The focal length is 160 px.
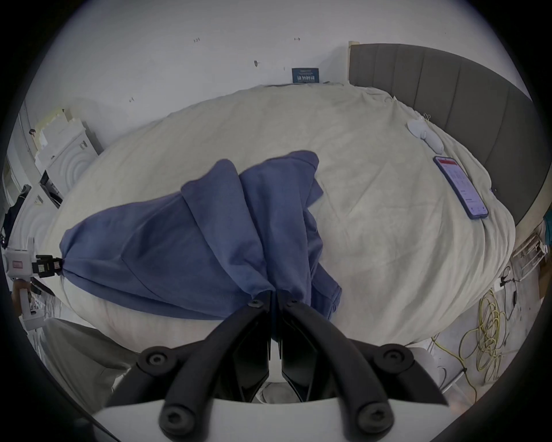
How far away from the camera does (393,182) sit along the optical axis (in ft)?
0.649

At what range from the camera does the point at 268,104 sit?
1.399 ft

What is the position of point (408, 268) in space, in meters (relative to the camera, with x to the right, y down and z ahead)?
(0.137, 0.049, 0.129)

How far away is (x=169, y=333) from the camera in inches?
5.10

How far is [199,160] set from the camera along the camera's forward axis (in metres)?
0.279

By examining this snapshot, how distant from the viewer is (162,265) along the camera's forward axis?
163 millimetres

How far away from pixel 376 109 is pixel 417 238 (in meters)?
0.437

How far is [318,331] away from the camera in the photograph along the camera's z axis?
59 mm

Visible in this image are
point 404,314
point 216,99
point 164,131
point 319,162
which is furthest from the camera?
point 216,99

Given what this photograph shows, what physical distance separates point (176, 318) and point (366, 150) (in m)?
0.376

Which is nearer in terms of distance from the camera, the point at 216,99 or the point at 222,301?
the point at 222,301

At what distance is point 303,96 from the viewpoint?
18.07 inches

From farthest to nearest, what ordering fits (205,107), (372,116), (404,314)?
(205,107) → (372,116) → (404,314)

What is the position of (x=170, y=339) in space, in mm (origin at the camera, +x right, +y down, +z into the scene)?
(-118, 131, 125)

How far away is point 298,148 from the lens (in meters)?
0.262

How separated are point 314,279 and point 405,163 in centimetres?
26.5

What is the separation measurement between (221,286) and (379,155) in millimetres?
310

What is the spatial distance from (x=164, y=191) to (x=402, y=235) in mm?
359

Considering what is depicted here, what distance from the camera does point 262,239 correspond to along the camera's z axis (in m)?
0.151

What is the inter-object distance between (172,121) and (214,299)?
79.4cm

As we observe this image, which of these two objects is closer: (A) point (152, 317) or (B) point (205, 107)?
(A) point (152, 317)

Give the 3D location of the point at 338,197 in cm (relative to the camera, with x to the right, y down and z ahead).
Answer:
(7.7, -2.9, 19.1)

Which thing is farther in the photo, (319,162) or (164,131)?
(164,131)
